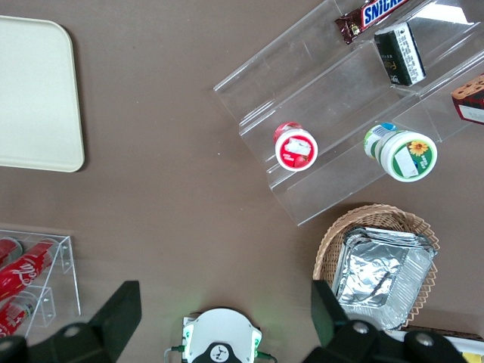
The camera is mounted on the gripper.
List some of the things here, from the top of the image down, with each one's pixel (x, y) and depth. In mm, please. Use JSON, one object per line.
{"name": "brown candy bar", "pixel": [350, 25], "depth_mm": 440}
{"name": "black box", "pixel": [396, 45], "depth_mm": 357}
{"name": "clear acrylic display stand", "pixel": [308, 76], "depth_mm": 506}
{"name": "white tray", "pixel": [40, 128], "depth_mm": 549}
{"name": "white green lid container", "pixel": [406, 156], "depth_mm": 312}
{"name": "wicker basket", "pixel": [376, 215], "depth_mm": 571}
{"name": "red soda bottle", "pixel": [10, 249], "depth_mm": 610}
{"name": "silver foil package", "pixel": [380, 274], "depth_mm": 574}
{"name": "red soda bottle", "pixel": [16, 277], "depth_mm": 518}
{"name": "clear acrylic display stand", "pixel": [56, 289], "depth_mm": 687}

